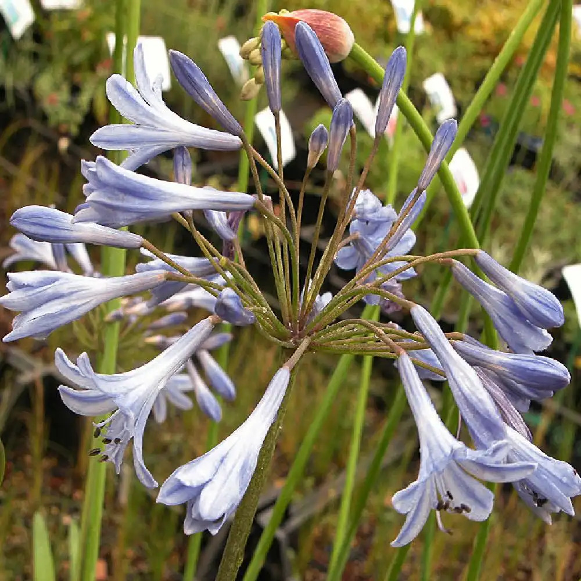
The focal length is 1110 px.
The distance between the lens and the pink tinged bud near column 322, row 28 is 31.4 cm.
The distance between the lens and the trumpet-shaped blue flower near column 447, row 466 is 28.5 cm.
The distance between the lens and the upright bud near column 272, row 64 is 29.9 cm.
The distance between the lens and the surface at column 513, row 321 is 29.3 cm.
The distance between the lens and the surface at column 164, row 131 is 30.3 cm.
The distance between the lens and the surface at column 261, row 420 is 28.8 cm.
